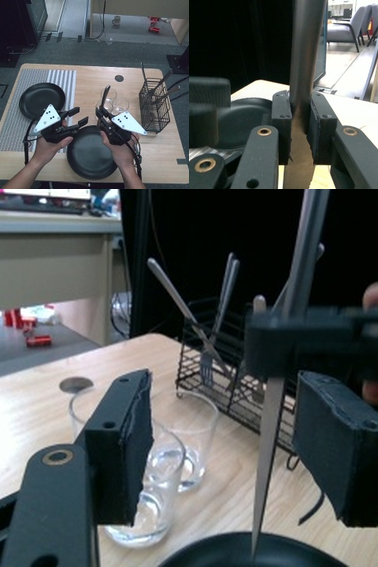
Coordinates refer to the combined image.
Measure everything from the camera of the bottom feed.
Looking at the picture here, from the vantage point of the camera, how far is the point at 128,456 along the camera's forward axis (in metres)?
0.076

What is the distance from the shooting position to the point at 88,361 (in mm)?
585

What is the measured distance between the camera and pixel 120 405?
82 millimetres

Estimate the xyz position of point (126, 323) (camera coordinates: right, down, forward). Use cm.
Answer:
(-42.4, -37.3, 234.9)

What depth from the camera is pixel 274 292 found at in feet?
4.210

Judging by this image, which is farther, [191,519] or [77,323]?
[77,323]

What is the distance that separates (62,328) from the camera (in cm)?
231.4

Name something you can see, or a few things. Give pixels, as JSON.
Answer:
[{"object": "glasses", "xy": [164, 465]}]

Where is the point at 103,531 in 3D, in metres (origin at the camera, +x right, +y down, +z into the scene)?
(-0.077, 0.138, 0.308)

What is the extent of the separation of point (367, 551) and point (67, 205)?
2129mm

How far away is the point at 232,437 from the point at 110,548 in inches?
8.35

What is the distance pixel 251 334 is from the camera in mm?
135

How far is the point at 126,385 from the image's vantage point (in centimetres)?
9.2

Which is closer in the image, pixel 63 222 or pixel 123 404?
pixel 123 404

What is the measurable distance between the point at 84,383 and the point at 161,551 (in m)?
0.299

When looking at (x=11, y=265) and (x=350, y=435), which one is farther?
(x=11, y=265)

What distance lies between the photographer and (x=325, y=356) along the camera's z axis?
13.0cm

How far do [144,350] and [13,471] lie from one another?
13.43 inches
